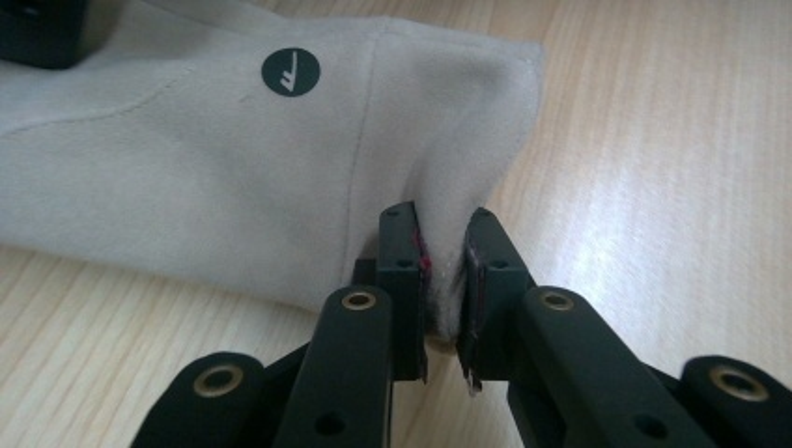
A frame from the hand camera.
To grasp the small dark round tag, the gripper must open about 2.0 centimetres.
